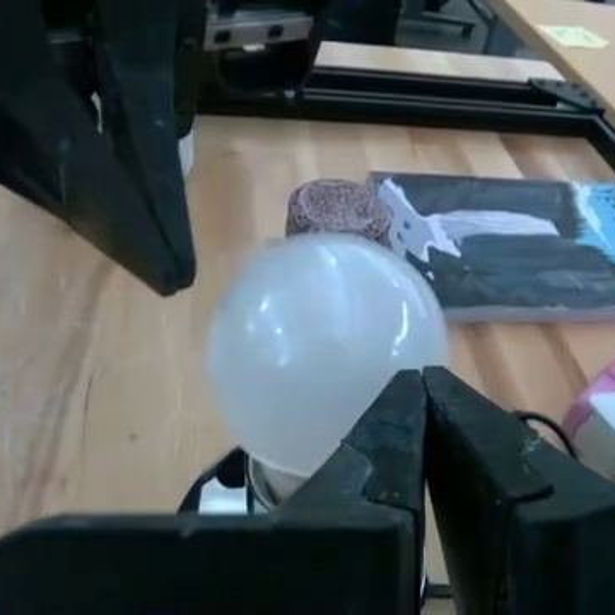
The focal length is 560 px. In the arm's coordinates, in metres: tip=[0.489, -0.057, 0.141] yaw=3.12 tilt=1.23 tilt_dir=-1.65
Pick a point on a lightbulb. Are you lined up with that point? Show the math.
Lightbulb: pixel (322, 351)
Going straight down, the gripper lands: below the picture
Offset right in the picture: about -0.020 m
Offset up in the picture: about 0.012 m
Picture right, in the arm's axes = (cos(yaw), sin(yaw)) = (cos(3.12), sin(3.12)) = (-1.000, 0.022)
Picture up, in the arm's axes = (-sin(yaw), cos(yaw)) = (-0.022, -1.000)
Move = offset right * picture right + offset up * picture up = -0.020 * (-1.000, 0.022) + 0.012 * (-0.022, -1.000) = (0.020, -0.012) m
Target = tip + move = (0.489, -0.057) + (0.020, -0.012) = (0.509, -0.069) m
Distance to move = sqrt(0.020^2 + (-0.012)^2) = 0.023 m
Lined up (within 0.02 m)? 0.023 >= 0.02, so no
